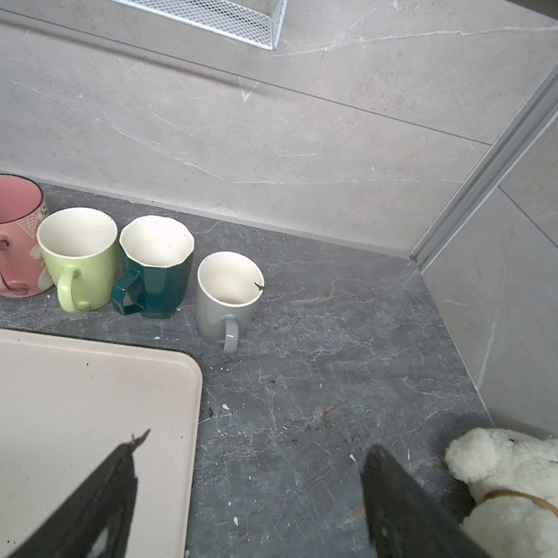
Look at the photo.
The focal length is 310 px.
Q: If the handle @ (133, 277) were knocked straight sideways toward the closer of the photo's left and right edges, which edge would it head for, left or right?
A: Left.
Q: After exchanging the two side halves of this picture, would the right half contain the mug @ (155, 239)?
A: Yes.
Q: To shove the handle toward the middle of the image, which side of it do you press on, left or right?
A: Left.
